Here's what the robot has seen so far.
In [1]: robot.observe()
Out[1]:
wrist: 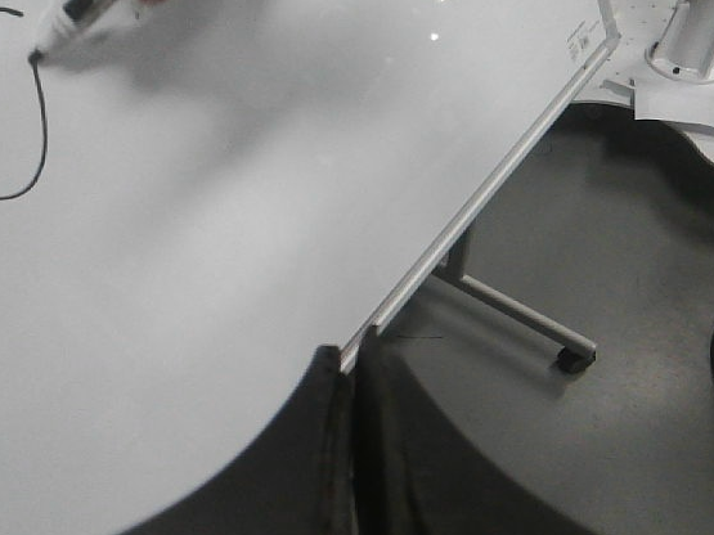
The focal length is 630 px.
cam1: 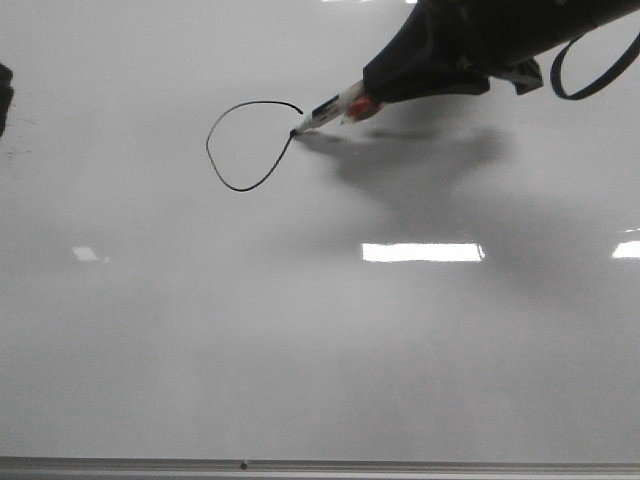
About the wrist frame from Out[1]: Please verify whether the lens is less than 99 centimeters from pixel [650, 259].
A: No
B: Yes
A
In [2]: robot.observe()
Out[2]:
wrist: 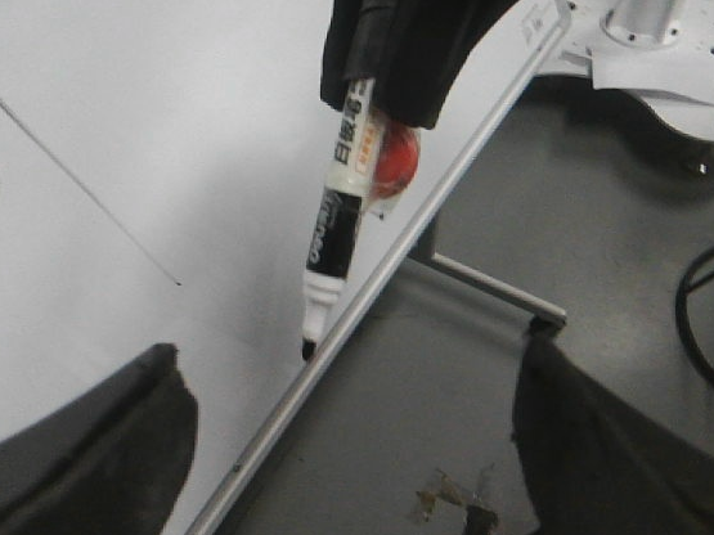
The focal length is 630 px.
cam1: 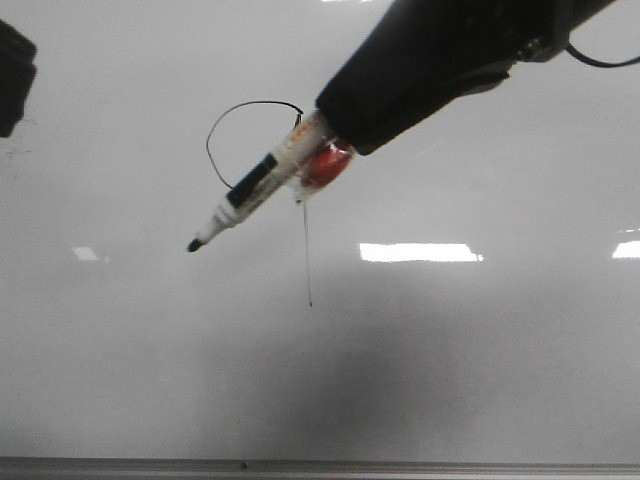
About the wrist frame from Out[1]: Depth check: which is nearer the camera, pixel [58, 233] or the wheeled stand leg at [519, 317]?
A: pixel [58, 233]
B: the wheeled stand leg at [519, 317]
A
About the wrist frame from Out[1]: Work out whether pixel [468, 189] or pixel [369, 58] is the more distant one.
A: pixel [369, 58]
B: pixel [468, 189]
B
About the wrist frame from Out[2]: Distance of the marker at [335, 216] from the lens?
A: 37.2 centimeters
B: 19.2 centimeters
B
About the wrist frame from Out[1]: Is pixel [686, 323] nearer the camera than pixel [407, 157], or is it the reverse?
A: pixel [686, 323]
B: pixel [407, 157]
B
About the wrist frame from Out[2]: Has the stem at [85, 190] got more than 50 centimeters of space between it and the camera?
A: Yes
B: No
B
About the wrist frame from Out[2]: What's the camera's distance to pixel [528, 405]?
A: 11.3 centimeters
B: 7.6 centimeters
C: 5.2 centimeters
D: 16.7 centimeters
A
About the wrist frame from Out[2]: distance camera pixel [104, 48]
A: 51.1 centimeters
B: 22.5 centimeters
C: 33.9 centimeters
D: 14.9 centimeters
C
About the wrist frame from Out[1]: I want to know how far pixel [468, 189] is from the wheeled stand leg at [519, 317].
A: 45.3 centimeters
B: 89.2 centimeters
B
